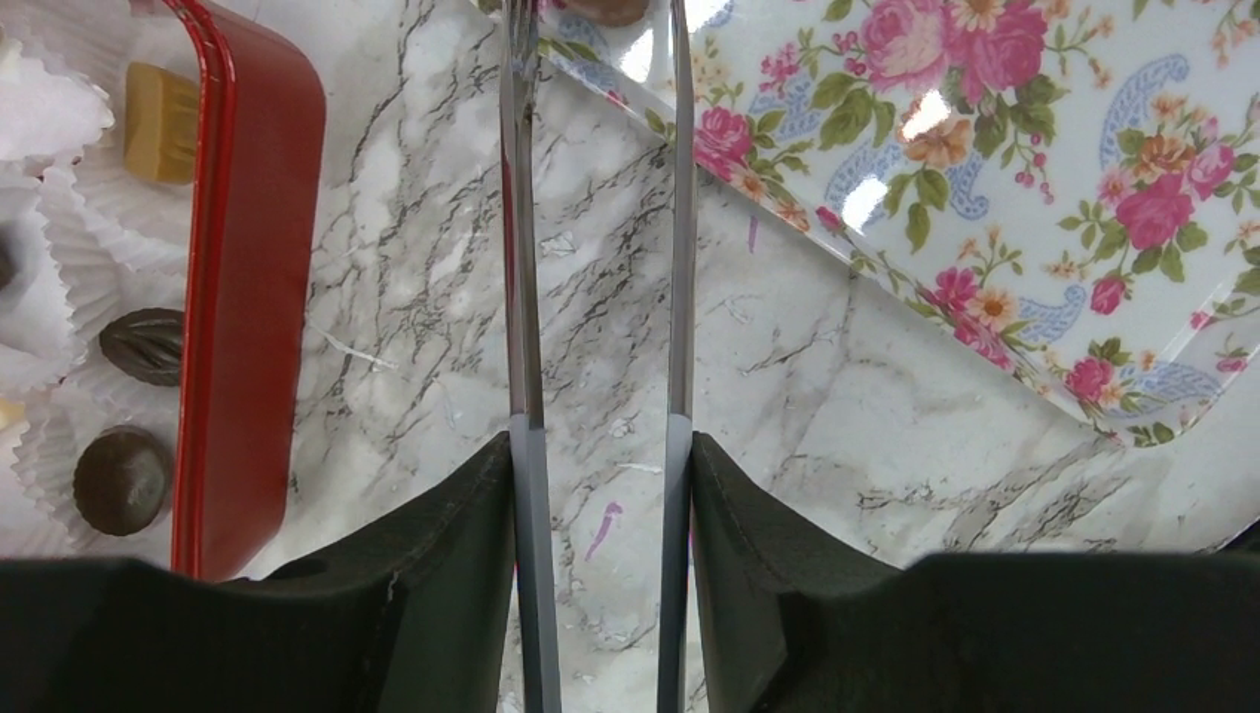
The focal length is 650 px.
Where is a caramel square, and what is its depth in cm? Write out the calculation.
Location: (159, 119)
Edge pixels: (159, 183), (162, 68)
Apparent size = √((162 − 159)² + (183 − 68)²) = 115 px
Actual size ≈ 3.2 cm
Depth = focal length × actual size ÷ apparent size = 650 × 3.2 ÷ 115 = 18.1 cm
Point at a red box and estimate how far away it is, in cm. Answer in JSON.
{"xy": [245, 297], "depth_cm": 17.9}
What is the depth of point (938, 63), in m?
0.20
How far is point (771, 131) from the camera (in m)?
0.21
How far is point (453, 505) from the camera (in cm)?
9.8
